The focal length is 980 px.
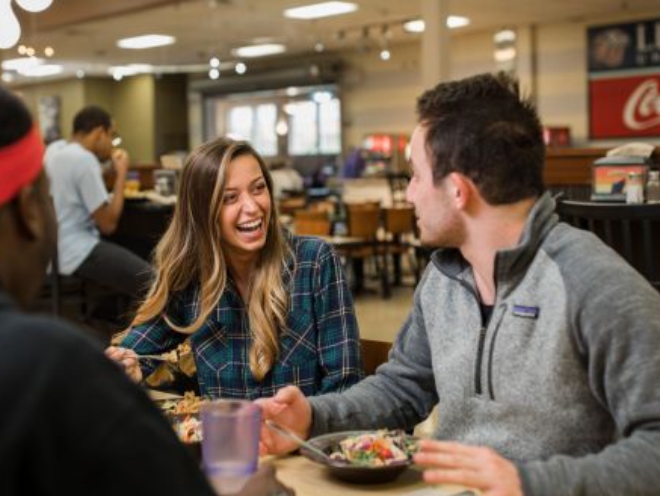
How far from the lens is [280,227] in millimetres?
2650

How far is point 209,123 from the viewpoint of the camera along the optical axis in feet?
66.8

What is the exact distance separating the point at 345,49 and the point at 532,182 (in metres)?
15.9

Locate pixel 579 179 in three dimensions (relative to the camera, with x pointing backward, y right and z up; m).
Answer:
(-5.66, 1.42, 0.39)

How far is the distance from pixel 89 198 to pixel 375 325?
9.36 ft

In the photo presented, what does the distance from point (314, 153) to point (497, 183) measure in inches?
670

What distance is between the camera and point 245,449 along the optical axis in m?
1.48

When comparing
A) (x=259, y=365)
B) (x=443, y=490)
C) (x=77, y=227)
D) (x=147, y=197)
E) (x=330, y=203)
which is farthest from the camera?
(x=330, y=203)

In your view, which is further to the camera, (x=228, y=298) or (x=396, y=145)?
(x=396, y=145)

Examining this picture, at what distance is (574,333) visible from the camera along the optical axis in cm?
162

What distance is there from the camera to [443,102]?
177 cm

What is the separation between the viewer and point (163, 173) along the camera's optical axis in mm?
7578

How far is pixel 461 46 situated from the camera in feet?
51.8

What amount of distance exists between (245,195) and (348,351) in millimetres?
497

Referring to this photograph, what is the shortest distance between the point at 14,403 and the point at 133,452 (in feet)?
0.36

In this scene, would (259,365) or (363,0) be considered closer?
(259,365)

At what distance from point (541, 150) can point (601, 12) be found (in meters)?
12.6

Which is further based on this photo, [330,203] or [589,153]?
[330,203]

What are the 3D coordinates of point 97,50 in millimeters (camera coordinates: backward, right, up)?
(-15736, -3806, 3226)

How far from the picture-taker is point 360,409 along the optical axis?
197 centimetres

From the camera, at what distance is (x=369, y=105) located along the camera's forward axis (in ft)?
56.9

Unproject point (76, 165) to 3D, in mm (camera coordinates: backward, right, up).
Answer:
(-5550, -1461, 474)

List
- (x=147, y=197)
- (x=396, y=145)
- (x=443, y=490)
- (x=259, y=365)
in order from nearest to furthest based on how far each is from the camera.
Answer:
1. (x=443, y=490)
2. (x=259, y=365)
3. (x=147, y=197)
4. (x=396, y=145)
